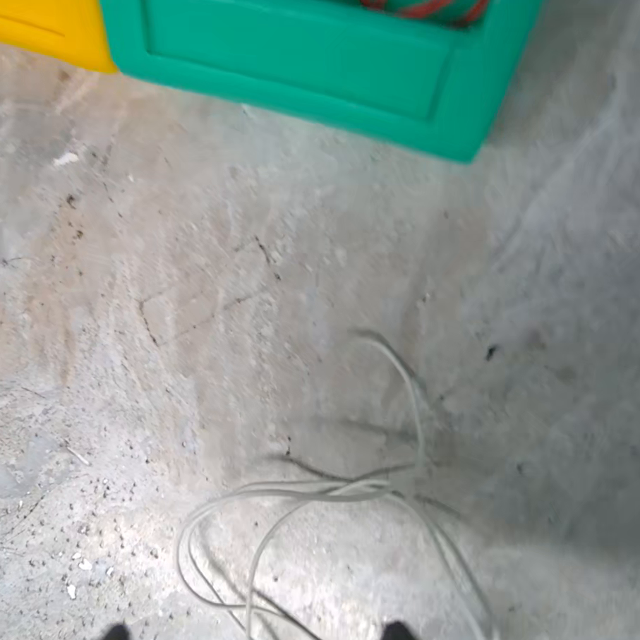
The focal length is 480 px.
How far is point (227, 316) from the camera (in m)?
0.181
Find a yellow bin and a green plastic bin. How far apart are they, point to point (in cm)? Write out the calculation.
Yellow bin: pixel (20, 1), depth ≈ 16.1 cm
Green plastic bin: pixel (288, 49), depth ≈ 13.5 cm
Difference in the image plane ≈ 9.4 cm
Depth difference = 16.1 − 13.5 = 2.6 cm
Total distance = √(difference in the image plane² + depth difference²) = √(9.4² + 2.6²) = 9.8 cm
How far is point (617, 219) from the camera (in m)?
0.148
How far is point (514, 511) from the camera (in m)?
0.157
